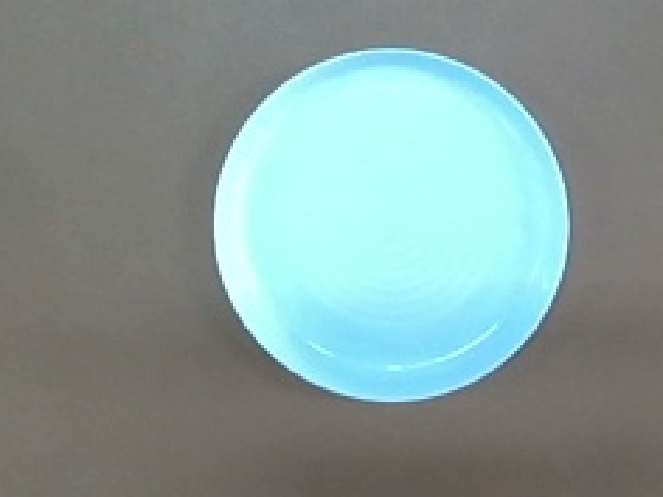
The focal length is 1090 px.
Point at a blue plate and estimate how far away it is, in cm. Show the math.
Pixel: (391, 226)
Edges: (265, 99), (515, 349)
Span in the image = √((515 - 265)² + (349 - 99)²) = 354 px
Physical span ≈ 18.5 cm
Depth = focal length · physical span / span in the image = 1090 · 18.5 / 354 = 57.0 cm
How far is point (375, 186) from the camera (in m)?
0.57
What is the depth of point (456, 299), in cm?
58.8
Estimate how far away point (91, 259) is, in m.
0.58
